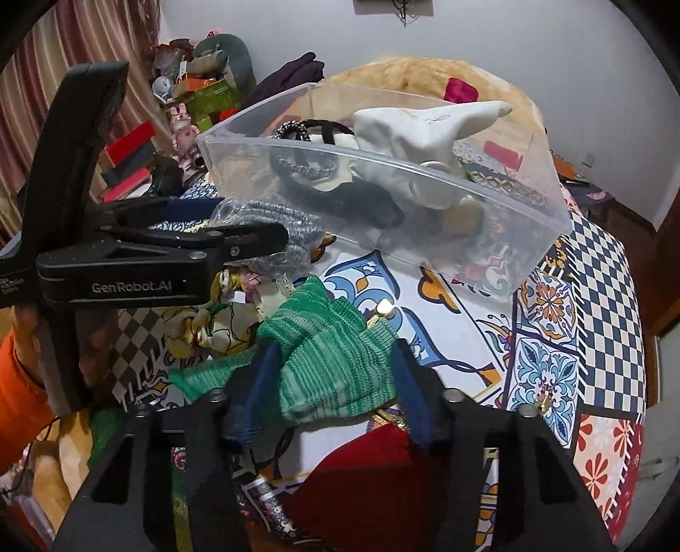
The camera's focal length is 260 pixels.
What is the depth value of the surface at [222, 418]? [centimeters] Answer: Roughly 6.7 centimeters from the viewpoint.
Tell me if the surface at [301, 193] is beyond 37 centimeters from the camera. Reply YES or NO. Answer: NO
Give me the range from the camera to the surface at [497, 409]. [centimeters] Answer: Close to 6.5 centimeters.
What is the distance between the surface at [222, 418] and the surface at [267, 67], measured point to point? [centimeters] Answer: Approximately 192.1 centimeters.
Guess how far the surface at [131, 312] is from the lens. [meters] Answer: It's roughly 0.168 meters from the lens.
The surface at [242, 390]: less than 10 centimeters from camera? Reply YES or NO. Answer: YES
